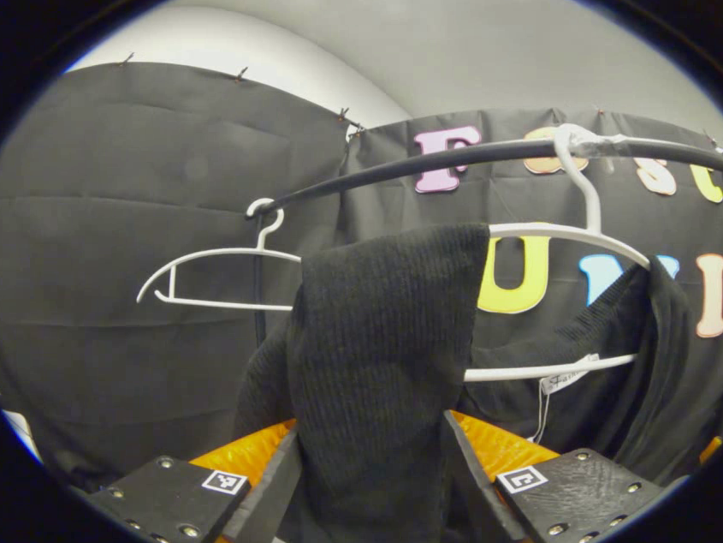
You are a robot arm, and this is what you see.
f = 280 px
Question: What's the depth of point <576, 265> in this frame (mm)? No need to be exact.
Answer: 576

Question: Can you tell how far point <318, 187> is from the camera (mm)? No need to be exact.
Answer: 336

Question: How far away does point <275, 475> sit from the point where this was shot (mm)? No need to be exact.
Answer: 69

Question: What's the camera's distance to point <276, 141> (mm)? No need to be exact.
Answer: 1021

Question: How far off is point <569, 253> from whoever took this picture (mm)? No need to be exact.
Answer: 596

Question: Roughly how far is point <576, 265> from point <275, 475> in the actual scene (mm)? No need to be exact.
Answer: 806

